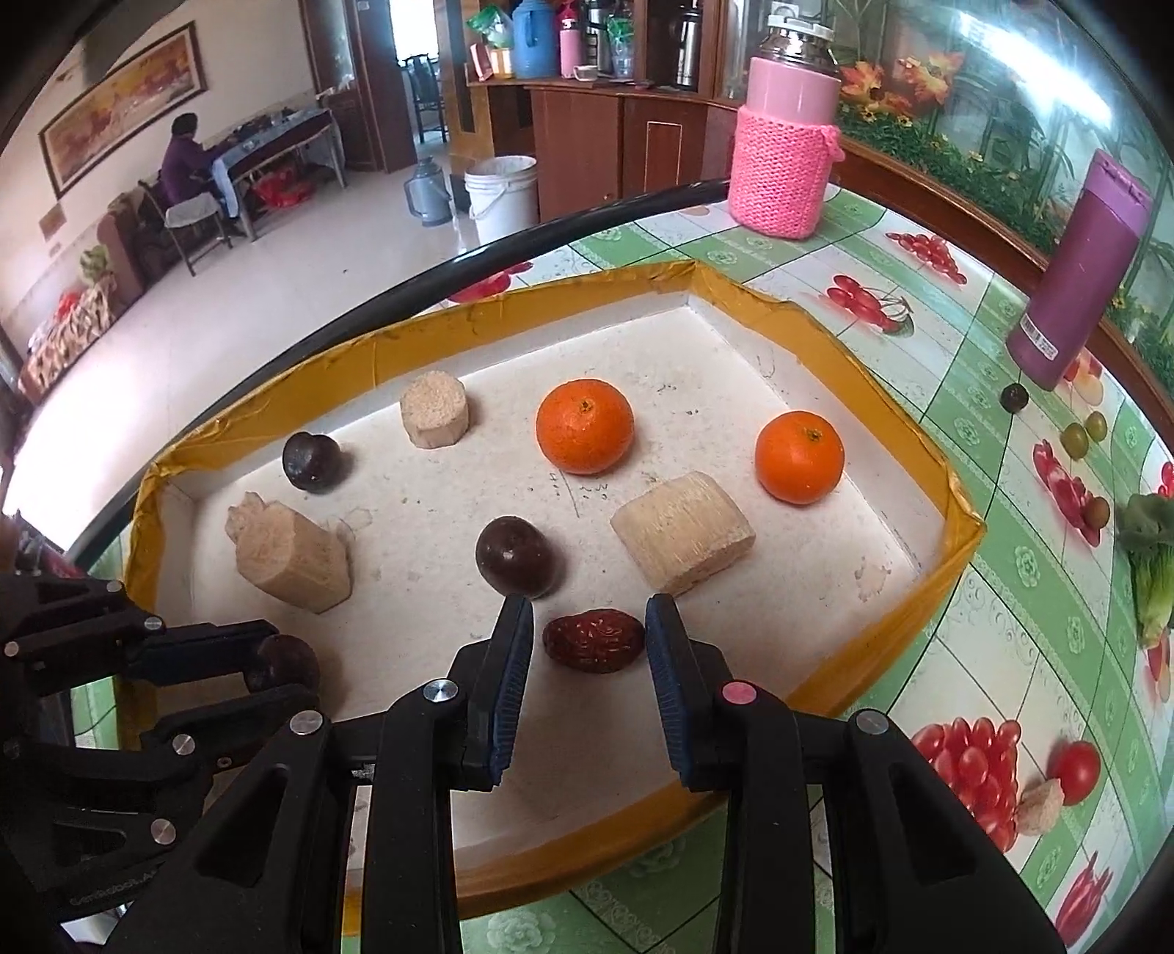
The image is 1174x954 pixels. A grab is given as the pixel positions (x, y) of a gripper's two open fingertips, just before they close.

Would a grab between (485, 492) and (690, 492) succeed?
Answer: No

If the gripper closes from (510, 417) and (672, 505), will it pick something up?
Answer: No

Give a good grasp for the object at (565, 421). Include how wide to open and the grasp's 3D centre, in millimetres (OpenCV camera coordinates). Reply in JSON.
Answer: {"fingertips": [[498, 430], [678, 453]], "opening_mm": 70, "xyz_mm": [1, -18, 171]}

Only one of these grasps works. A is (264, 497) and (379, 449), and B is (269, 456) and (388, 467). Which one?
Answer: A

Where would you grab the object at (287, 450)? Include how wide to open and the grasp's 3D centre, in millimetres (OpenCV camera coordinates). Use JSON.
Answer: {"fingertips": [[278, 489], [362, 451]], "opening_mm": 44, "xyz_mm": [-113, -8, 169]}

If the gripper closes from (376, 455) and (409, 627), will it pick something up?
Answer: No

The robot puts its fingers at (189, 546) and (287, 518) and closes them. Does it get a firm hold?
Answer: No

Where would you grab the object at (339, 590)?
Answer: [[266, 627], [343, 511]]

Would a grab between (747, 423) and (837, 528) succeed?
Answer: Yes

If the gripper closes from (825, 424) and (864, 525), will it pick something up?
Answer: No

